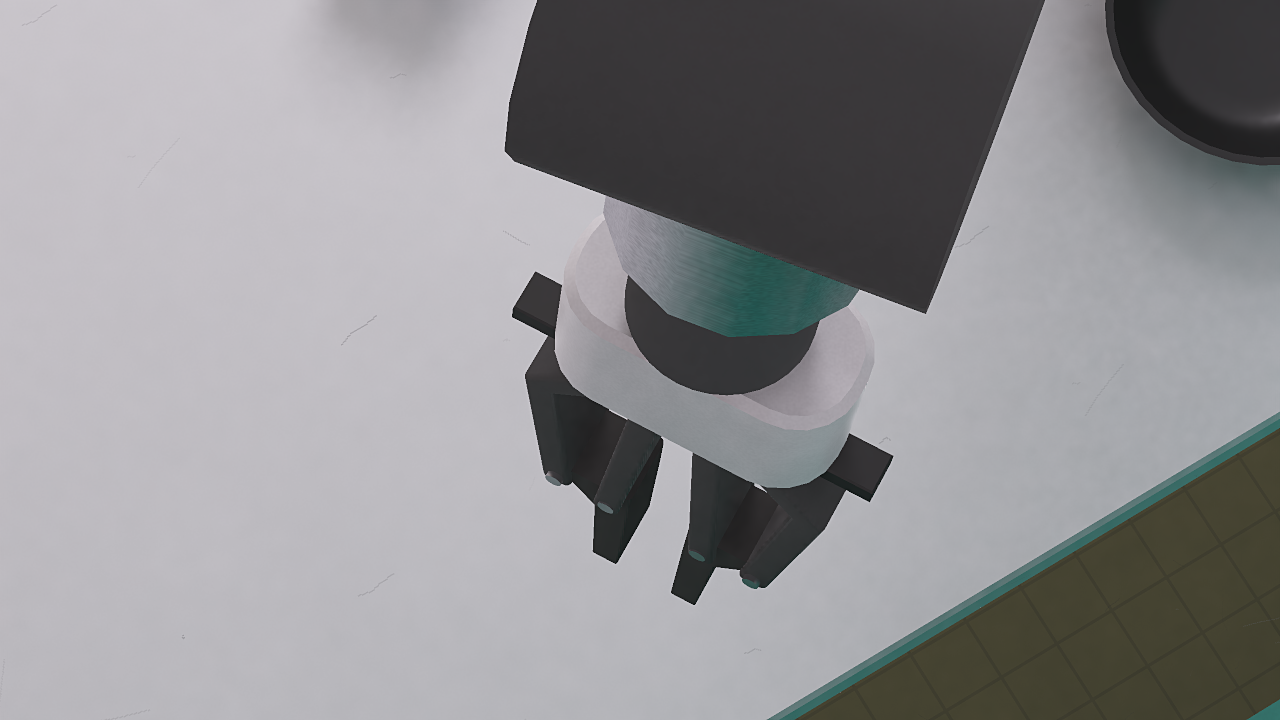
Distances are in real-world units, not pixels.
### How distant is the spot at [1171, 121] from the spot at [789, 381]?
Straight line: 0.488 m.

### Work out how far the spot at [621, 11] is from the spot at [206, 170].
0.633 m

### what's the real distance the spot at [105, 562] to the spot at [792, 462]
0.477 m or so.

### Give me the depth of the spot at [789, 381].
Approximately 0.751 m.

